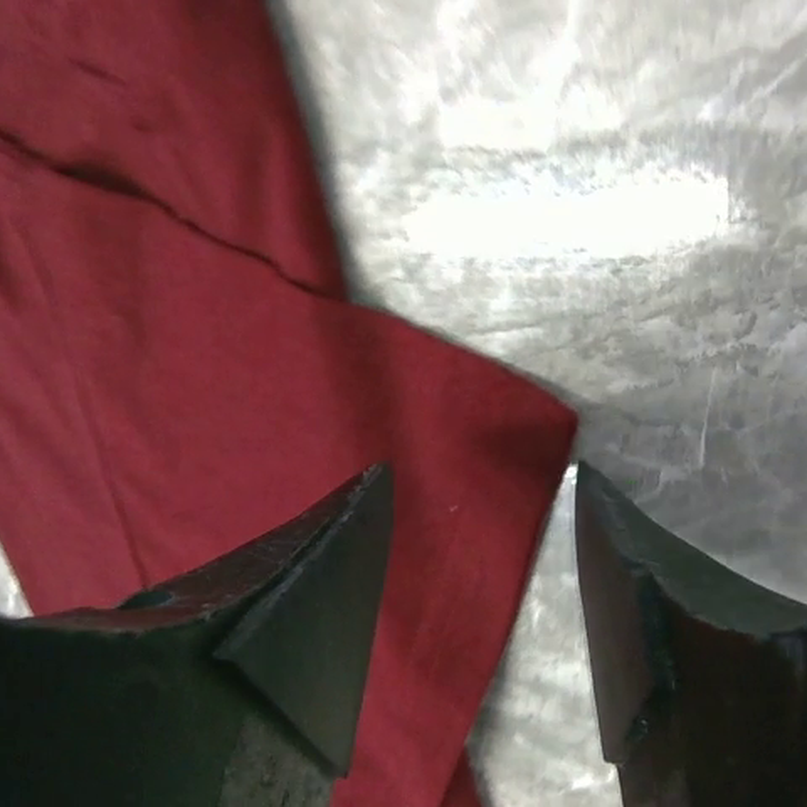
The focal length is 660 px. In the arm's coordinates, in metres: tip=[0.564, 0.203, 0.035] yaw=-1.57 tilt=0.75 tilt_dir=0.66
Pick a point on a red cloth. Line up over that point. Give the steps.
Red cloth: pixel (172, 379)
Going straight down, the gripper lands at: (509, 463)
Gap right in the picture ≈ -0.111 m
Gap up in the picture ≈ 0.008 m
Picture right, in the arm's axes = (cos(yaw), sin(yaw)) = (cos(-1.57), sin(-1.57)) = (0.001, -1.000)
Picture up, in the arm's axes = (-sin(yaw), cos(yaw)) = (1.000, 0.001)
Move = gap right · picture right + gap up · picture up = -0.111 · (0.001, -1.000) + 0.008 · (1.000, 0.001) = (0.008, 0.111) m
Goal = tip + move = (0.564, 0.203) + (0.008, 0.111) = (0.572, 0.314) m
Length of the move = √(0.008² + 0.111²) = 0.111 m
Lined up to begin with (within 0.02 m)? 0.111 ≥ 0.02, so no
